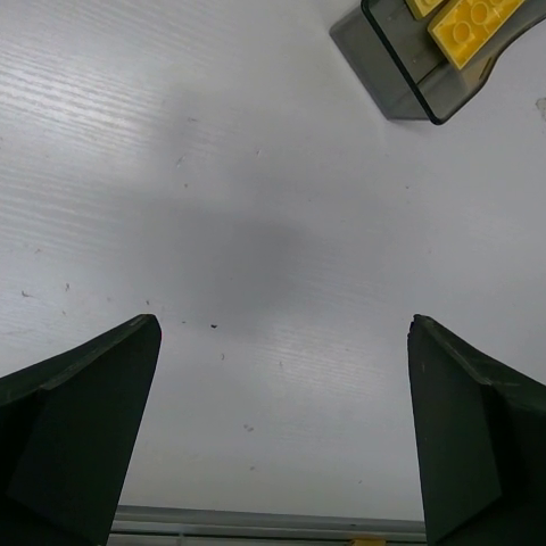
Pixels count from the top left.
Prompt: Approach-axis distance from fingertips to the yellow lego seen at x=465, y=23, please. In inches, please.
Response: 8.5 inches in the pointing direction.

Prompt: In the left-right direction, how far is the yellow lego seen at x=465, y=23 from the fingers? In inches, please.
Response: My estimate is 4.5 inches right.

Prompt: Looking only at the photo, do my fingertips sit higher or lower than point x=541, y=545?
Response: The fingertips are higher in the photo.

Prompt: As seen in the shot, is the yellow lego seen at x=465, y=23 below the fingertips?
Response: No.

